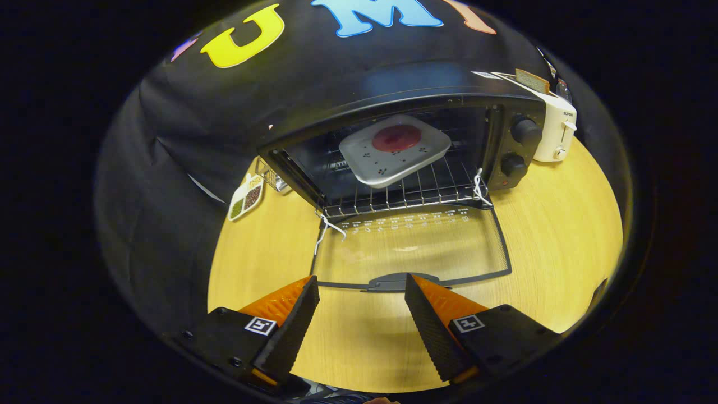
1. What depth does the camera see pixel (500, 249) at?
19.8cm
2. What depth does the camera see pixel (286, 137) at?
15.7cm
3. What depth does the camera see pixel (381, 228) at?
29.1cm
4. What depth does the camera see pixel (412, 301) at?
11.9cm
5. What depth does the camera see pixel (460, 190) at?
21.9cm
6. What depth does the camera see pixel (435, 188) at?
24.1cm
